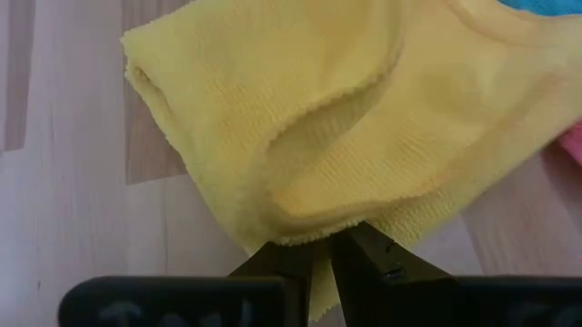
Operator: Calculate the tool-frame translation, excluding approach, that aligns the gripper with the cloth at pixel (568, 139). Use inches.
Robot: Right 4.2 in and up 0.9 in.
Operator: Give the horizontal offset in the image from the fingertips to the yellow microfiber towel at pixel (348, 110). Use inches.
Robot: Right 0.5 in.
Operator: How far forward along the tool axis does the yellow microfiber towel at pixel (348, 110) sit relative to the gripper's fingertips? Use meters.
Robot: About 0.019 m.
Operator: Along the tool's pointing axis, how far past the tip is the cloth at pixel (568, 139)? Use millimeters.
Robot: About 23 mm.
